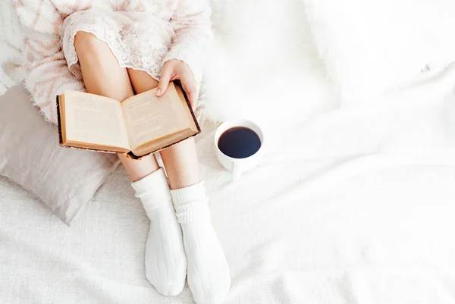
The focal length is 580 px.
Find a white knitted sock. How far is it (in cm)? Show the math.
Location: (161, 235)
Edges: (152, 173), (172, 294)
Size in pixels = √((172 - 152)² + (294 - 173)²) = 123 px
True size ≈ 21.6 cm
Distance from the camera = focal length × true size / size in pixels = 580 × 21.6 / 123 = 101.9 cm
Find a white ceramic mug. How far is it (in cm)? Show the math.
Location: (238, 162)
Edges: (238, 120), (238, 178)
Size in pixels = 178 - 120 = 58 px
True size ≈ 10.8 cm
Distance from the camera = focal length × true size / size in pixels = 580 × 10.8 / 58 = 108.0 cm
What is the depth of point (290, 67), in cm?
115.3
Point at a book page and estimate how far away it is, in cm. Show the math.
Location: (153, 116)
Edges: (127, 126), (185, 104)
Size in pixels = √((185 - 127)² + (126 - 104)²) = 62 px
True size ≈ 10.2 cm
Distance from the camera = focal length × true size / size in pixels = 580 × 10.2 / 62 = 95.4 cm
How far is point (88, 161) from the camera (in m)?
1.05
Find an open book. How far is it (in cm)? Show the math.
Location: (125, 121)
Edges: (58, 123), (195, 120)
Size in pixels = √((195 - 58)² + (123 - 120)²) = 137 px
True size ≈ 22.0 cm
Distance from the camera = focal length × true size / size in pixels = 580 × 22.0 / 137 = 93.1 cm
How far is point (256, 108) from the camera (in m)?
1.13
